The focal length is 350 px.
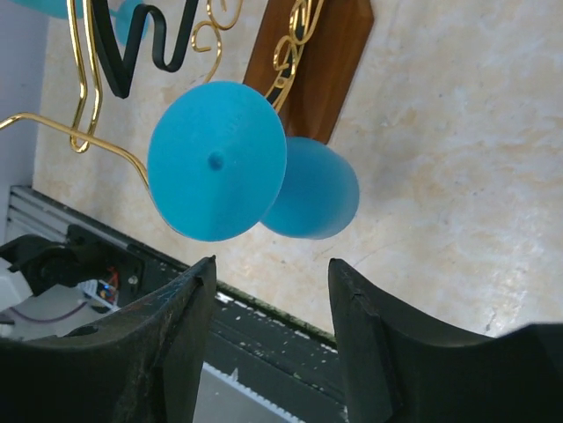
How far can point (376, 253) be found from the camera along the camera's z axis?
0.402 m

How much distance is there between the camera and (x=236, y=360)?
1.632 feet

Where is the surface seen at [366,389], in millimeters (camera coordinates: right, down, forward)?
(22, 45, 88)

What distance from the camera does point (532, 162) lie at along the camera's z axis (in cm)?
33.0

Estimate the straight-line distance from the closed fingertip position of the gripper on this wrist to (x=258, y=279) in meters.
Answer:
0.336

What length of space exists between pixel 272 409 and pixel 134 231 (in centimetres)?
35.2

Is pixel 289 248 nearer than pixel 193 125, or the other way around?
pixel 193 125

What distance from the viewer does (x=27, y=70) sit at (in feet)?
2.231

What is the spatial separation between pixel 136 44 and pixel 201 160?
112mm

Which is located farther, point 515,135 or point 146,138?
point 146,138

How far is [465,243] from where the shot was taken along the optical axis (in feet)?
1.184

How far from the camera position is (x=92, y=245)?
58.8cm

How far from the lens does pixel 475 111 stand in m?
0.347

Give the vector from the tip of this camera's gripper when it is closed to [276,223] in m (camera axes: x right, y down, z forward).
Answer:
(0.001, -0.014, 0.074)

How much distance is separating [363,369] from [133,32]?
0.746 ft

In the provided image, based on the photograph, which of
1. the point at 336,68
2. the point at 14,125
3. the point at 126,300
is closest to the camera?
the point at 336,68

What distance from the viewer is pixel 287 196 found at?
20.5 centimetres

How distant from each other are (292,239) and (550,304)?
28.0 centimetres

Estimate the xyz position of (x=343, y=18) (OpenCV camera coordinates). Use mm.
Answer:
(70, -219, 383)

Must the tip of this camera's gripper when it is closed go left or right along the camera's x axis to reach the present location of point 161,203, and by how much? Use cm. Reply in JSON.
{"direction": "left", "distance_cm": 5.4}

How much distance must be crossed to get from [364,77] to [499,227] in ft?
0.708

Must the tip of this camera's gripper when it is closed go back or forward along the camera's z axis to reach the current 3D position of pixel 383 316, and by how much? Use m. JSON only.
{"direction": "back", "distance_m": 0.064}

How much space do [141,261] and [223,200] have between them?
1.522ft

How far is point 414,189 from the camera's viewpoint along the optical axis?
1.242ft

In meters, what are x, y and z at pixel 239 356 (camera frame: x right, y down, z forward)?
(-0.060, 0.204, 0.494)

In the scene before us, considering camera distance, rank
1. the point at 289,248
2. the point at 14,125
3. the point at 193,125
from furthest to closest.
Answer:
1. the point at 14,125
2. the point at 289,248
3. the point at 193,125

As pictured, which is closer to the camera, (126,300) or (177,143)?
(177,143)
